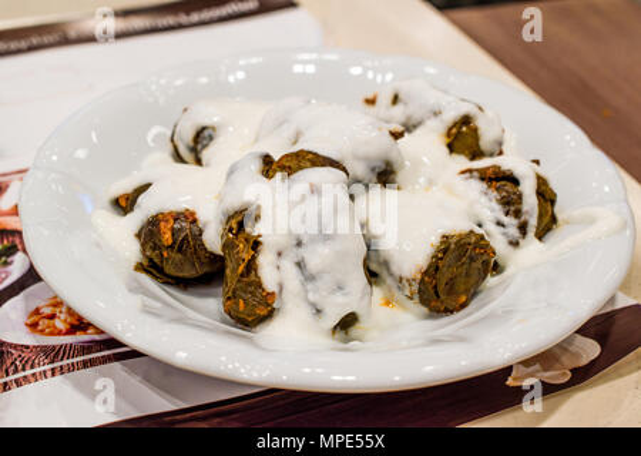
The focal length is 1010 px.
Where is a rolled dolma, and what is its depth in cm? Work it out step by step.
Position in the image: (291, 254)
Edge pixels: (261, 154), (315, 327)
Apparent size = √((315 - 261)² + (327 - 154)²) = 181 px
Physical size ≈ 6.9 cm
Depth = focal length · physical size / apparent size = 1010 · 6.9 / 181 = 38.5 cm
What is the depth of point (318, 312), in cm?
38.3
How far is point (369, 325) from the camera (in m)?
0.400
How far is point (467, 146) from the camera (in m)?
0.457
